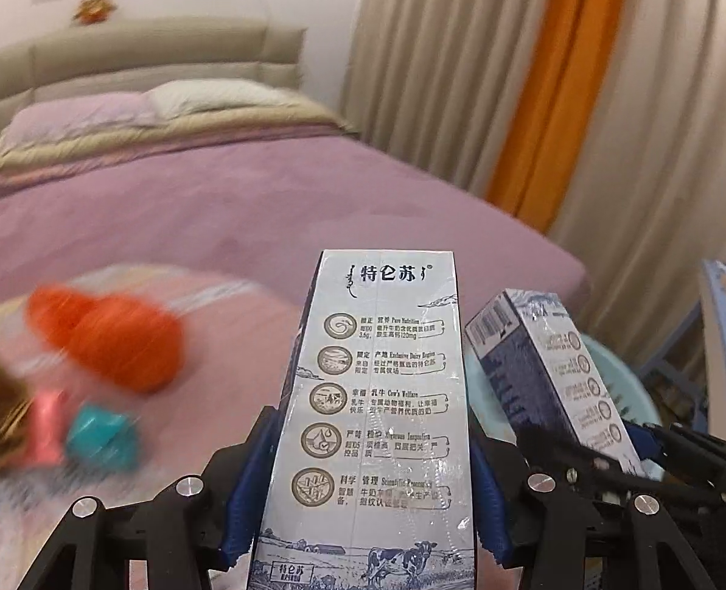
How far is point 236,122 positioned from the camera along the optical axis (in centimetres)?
143.0

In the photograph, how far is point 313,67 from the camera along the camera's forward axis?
7.356 ft

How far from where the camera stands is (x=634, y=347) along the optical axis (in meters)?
1.475

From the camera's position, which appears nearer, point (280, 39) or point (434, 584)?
point (434, 584)

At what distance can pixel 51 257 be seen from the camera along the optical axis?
620 mm

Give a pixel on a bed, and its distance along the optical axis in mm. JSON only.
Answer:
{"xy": [246, 203], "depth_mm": 962}

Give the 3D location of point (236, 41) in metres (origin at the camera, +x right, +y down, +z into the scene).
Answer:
(-0.721, -1.459, 1.697)

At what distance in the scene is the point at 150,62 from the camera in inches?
56.46

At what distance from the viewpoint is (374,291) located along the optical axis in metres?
0.129

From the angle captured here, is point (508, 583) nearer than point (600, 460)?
No

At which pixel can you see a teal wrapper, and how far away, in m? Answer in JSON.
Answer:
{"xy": [100, 435], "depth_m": 0.178}

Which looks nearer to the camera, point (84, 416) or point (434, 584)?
point (434, 584)

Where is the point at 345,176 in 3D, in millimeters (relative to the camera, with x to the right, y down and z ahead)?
(-60, -417, 1277)

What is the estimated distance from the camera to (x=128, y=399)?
8.72 inches

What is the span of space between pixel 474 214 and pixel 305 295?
792 mm

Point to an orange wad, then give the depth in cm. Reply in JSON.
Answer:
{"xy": [112, 337], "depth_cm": 20.7}

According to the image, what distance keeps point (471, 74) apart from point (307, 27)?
117.2cm

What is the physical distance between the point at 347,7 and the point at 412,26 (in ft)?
2.054

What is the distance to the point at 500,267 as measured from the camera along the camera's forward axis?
37.04 inches

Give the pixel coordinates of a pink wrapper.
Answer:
[45,422]

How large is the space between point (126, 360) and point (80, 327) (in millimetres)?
41
